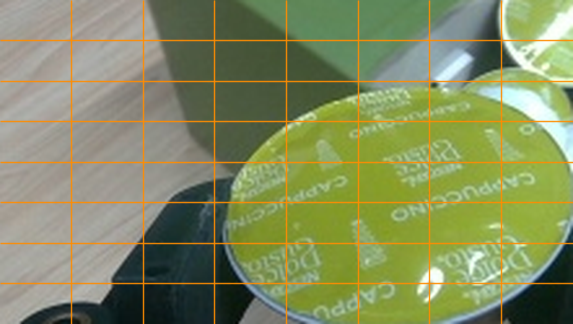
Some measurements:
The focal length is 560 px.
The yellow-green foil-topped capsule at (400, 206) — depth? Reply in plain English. In this image, the depth of the yellow-green foil-topped capsule at (400, 206) is roughly 3.2 inches.
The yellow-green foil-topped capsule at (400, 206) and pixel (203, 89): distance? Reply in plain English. The actual distance between the yellow-green foil-topped capsule at (400, 206) and pixel (203, 89) is close to 7.4 inches.
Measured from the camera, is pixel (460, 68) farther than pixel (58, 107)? No
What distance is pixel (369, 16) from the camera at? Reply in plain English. The z-distance from the camera to pixel (369, 16) is 7.1 inches.
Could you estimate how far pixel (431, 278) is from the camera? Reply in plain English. The z-distance from the camera to pixel (431, 278) is 2.9 inches.
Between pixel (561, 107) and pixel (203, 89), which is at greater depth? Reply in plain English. Seen from the camera, of pixel (561, 107) and pixel (203, 89) the further one is pixel (203, 89).
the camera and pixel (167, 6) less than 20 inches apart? Yes
